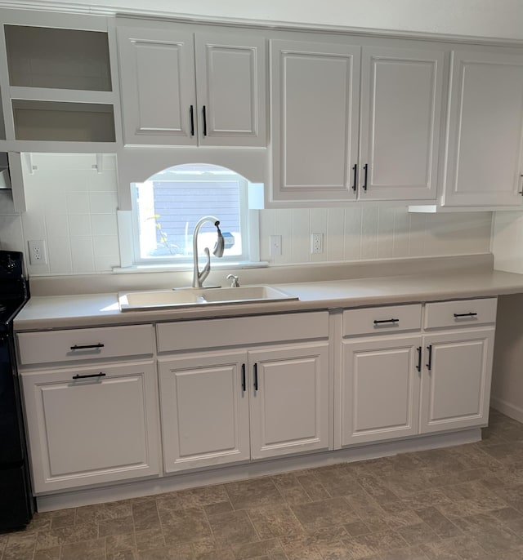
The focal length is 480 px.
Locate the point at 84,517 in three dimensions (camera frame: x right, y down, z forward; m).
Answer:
(-0.77, 1.04, 2.10)

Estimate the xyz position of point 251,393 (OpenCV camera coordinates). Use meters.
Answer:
(-0.05, 0.54, 2.25)

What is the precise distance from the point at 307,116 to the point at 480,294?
49.5 inches

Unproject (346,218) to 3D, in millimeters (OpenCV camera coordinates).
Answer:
(503, -367, 2850)

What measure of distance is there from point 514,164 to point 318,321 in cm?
147

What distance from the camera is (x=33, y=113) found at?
2229 mm

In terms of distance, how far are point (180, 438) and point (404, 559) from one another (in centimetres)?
104

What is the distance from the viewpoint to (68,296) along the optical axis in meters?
2.42

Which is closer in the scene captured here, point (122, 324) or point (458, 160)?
point (122, 324)

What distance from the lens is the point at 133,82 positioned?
6.93 feet

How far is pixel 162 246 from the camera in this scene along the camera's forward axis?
2.65 m

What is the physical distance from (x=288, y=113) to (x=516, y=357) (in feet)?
6.77

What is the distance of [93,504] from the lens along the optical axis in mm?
2188

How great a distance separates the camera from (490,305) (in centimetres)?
251

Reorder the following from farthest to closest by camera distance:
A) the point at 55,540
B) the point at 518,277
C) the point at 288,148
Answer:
the point at 518,277 → the point at 288,148 → the point at 55,540

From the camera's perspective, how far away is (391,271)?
116 inches

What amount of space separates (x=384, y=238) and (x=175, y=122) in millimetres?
1443

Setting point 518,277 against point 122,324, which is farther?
point 518,277

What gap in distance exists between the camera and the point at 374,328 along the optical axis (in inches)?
93.1

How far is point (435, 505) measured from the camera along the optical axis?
2.16 meters

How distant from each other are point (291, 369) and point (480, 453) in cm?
120

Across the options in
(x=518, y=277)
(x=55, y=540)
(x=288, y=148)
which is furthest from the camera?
(x=518, y=277)
